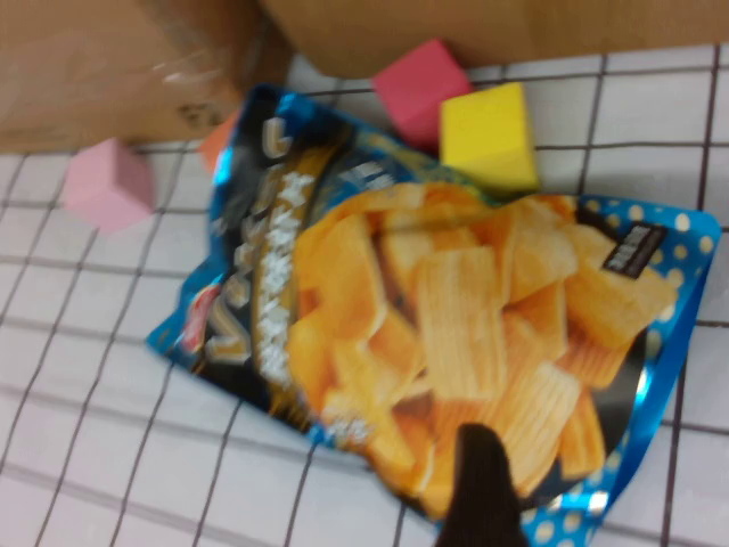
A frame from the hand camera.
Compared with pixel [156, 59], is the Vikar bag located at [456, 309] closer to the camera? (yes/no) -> yes
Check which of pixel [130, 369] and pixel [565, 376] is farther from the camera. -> pixel [130, 369]
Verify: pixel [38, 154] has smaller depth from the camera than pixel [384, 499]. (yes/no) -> no
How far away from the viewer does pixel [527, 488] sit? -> around 23.7 centimetres
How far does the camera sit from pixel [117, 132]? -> around 41.3 centimetres
